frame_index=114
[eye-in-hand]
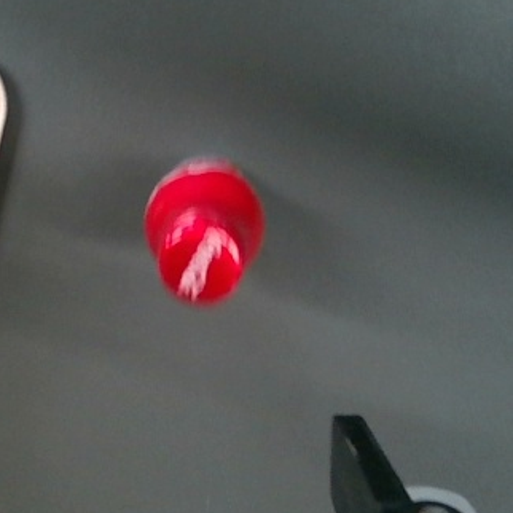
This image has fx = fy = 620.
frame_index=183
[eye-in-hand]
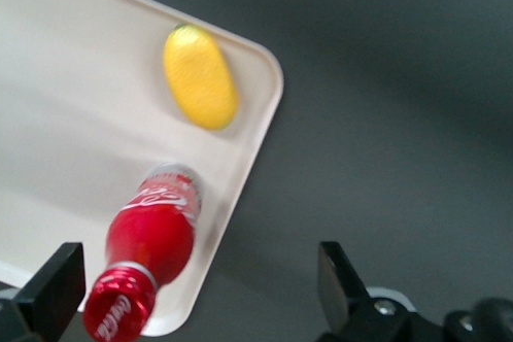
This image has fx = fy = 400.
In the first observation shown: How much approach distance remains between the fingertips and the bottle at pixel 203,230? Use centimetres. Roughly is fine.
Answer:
It's 5 centimeters.
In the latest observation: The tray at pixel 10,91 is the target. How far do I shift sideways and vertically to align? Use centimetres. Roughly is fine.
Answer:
Jog 17 centimeters left and 5 centimeters up.
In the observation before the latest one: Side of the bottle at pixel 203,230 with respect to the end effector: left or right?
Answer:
Confirmed: right.
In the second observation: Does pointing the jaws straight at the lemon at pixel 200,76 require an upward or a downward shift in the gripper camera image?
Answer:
Up, toward the lemon at pixel 200,76.
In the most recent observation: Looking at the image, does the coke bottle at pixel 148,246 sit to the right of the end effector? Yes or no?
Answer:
no
